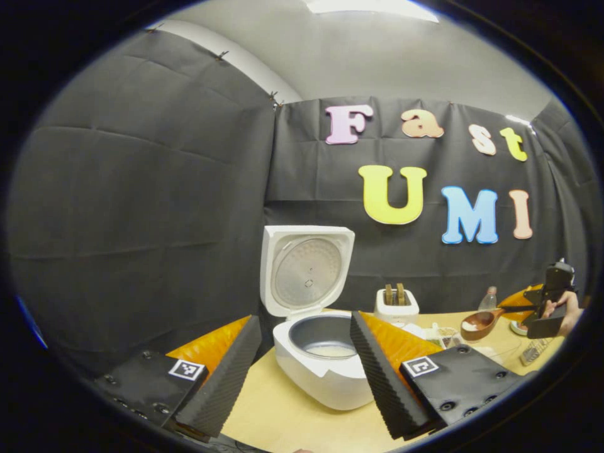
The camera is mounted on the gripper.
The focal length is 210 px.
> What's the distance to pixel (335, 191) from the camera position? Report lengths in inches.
About 40.4 inches.
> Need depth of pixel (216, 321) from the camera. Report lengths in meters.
About 0.785 meters.
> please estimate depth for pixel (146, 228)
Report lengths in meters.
About 0.548 meters.
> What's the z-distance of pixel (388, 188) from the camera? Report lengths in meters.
About 0.930 meters.
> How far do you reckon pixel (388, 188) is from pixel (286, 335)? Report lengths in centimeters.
About 86.8 centimeters.
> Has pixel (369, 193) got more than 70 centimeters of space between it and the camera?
Yes.
